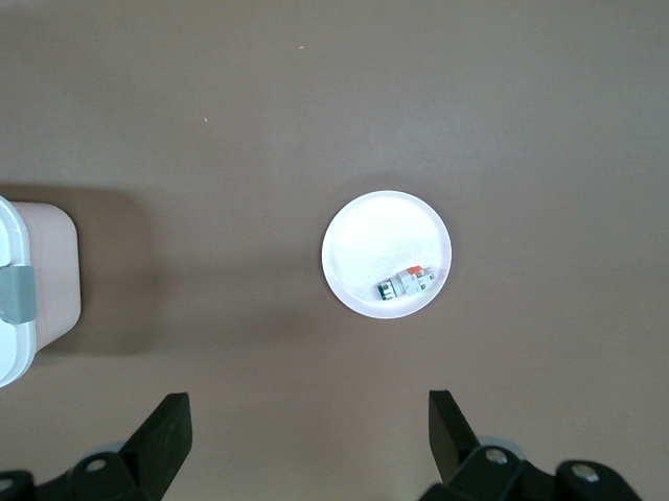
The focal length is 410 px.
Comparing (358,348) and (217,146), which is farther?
(358,348)

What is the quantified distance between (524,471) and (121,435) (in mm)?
702

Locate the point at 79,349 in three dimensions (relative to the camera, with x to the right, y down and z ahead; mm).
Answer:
(-396, 150, 618)

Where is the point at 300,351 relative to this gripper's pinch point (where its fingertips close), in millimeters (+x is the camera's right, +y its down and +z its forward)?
(-44, 91, 451)

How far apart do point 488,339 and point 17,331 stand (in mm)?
613

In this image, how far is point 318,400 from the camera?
62.5 centimetres

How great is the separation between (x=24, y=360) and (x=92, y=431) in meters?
0.234

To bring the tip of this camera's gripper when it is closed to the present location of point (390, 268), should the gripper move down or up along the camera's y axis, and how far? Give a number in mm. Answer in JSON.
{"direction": "up", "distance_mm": 36}

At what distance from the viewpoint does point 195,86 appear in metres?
0.565

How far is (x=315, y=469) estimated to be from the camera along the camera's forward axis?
2.104 ft

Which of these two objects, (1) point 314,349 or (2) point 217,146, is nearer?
(2) point 217,146

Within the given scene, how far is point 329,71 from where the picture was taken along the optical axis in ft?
1.839

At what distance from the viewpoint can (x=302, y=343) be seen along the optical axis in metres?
0.613

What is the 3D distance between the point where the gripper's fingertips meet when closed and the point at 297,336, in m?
0.456

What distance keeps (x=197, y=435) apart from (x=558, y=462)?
0.574 meters

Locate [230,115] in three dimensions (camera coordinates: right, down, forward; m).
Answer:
(-0.150, -0.194, 0.570)

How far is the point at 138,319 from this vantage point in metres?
0.611

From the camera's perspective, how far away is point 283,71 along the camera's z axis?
561 millimetres

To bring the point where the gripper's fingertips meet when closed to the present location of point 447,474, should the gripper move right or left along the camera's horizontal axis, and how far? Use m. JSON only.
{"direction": "right", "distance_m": 0.046}

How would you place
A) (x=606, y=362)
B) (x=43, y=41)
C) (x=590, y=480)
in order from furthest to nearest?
(x=606, y=362) > (x=43, y=41) > (x=590, y=480)

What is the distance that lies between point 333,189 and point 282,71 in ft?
0.585

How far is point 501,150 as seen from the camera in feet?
1.875

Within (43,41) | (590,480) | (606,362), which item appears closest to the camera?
(590,480)

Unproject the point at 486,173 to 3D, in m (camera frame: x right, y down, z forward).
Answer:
(0.214, -0.112, 0.576)

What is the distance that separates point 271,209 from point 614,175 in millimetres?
495

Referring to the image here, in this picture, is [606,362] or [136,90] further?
[606,362]

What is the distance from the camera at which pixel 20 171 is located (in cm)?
58.3
